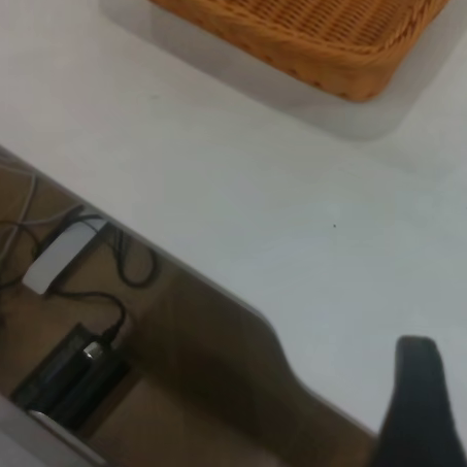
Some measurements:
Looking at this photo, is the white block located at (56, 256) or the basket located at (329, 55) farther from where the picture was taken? The white block.
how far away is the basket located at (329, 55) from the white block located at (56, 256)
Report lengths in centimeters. Around 107.4 centimeters.
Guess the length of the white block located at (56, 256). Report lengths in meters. I'd guess 0.181 meters.
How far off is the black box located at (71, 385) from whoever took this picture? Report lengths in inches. About 46.1 inches from the camera.
